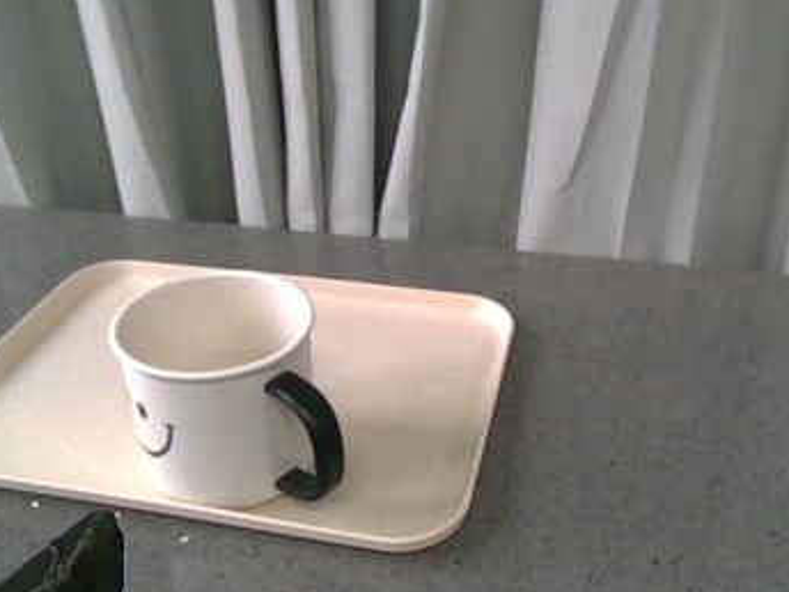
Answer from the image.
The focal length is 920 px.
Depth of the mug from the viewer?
around 403 millimetres
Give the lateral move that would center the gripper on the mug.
left 96 millimetres
